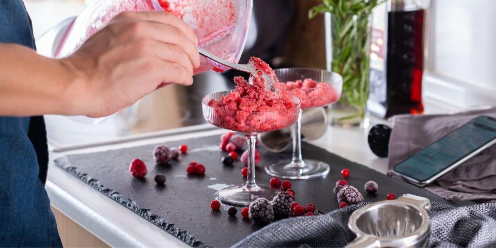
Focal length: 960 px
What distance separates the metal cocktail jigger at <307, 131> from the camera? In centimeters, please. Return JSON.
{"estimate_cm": 119.5}

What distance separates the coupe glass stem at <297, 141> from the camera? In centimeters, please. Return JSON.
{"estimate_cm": 112.1}

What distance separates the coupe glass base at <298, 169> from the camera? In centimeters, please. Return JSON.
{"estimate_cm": 108.9}

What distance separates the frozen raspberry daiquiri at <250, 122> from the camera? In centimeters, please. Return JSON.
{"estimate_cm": 95.6}

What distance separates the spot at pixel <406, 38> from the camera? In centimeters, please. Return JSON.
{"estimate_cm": 126.2}

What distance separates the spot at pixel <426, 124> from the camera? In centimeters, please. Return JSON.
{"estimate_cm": 115.4}

